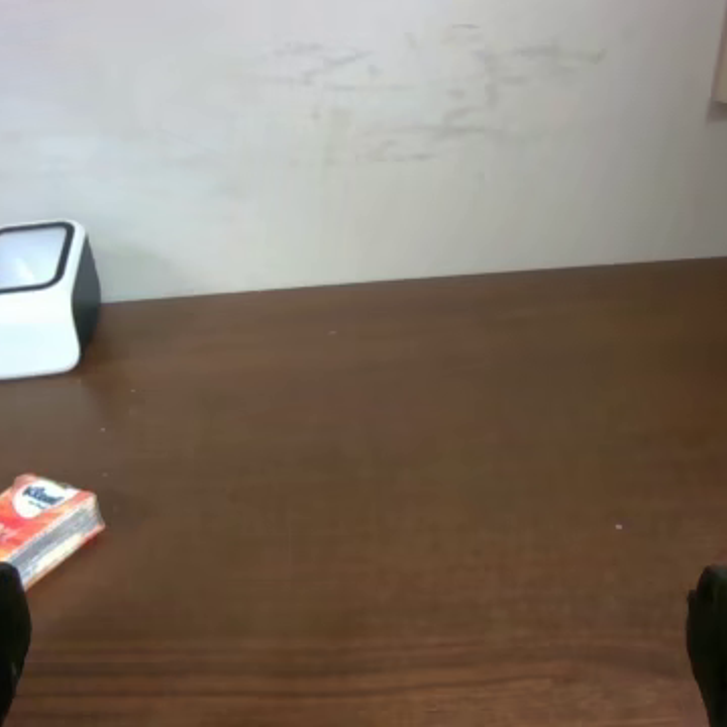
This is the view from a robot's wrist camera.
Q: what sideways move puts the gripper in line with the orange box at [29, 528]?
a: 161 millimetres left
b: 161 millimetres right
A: a: 161 millimetres left
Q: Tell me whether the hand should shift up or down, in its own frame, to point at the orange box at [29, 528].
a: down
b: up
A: a: down
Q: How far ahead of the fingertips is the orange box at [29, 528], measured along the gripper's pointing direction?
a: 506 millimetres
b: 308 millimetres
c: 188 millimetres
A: c: 188 millimetres
